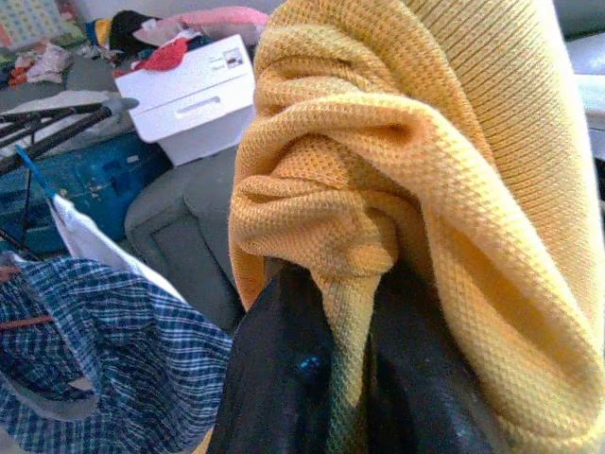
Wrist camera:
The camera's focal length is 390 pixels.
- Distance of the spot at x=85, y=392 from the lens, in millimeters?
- Estimated at 570 mm.
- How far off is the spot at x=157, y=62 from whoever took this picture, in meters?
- About 1.057 m.
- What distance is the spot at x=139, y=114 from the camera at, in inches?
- Approximately 41.4 in.
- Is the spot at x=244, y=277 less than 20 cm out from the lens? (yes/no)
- Yes.
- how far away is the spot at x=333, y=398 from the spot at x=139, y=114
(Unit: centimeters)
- That's roughly 114.3 cm.
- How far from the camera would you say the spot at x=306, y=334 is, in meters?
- It's 0.058 m away.
